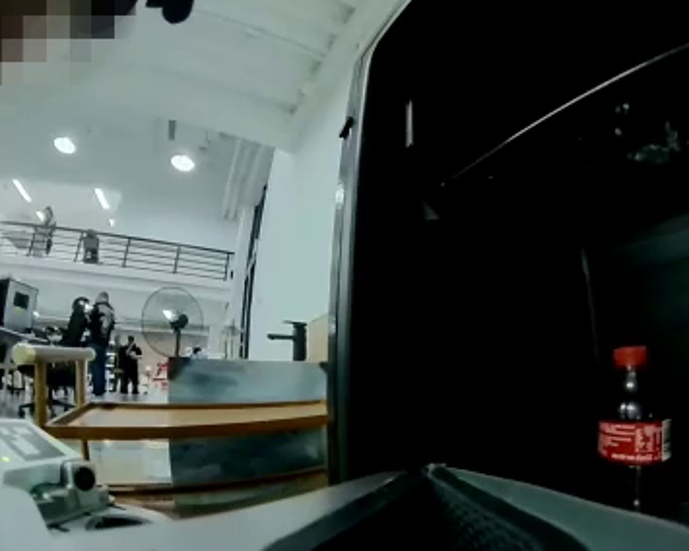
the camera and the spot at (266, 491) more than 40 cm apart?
Yep
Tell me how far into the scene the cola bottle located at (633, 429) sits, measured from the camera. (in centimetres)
Around 12.1 cm
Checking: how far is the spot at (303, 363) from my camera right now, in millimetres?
Around 927 mm
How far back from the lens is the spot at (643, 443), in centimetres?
Around 11.3 cm
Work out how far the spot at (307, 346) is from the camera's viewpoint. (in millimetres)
Around 1197 mm
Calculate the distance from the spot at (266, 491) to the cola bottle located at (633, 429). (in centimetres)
Around 83.3 cm
